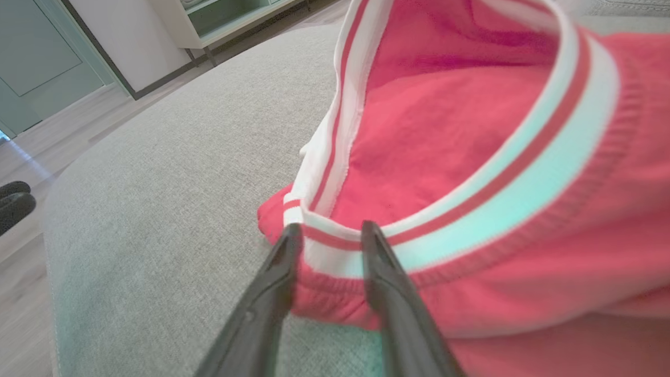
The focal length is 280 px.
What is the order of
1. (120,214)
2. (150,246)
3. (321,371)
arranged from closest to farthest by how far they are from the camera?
(321,371) → (150,246) → (120,214)

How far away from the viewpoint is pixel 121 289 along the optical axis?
0.562ft

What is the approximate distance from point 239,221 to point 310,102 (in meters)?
0.128

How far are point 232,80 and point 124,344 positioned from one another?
1.098 ft

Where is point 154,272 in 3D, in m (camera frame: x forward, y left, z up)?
(0.169, 0.113, -0.053)

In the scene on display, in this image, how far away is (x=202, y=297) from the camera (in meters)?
0.142

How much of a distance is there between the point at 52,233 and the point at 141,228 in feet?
0.495

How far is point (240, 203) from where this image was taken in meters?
0.182

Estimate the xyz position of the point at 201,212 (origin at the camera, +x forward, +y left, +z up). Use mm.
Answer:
(192, 92, -17)

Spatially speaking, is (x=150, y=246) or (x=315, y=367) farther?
(x=150, y=246)

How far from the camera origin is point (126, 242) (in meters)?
0.203

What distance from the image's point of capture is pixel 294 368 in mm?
102

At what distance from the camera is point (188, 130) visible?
1.008 ft

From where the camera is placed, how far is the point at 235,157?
0.226m

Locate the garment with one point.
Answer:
(475, 124)

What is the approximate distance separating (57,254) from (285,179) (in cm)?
22.8

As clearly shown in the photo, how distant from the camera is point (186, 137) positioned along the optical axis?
11.51 inches

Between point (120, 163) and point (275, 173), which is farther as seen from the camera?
point (120, 163)
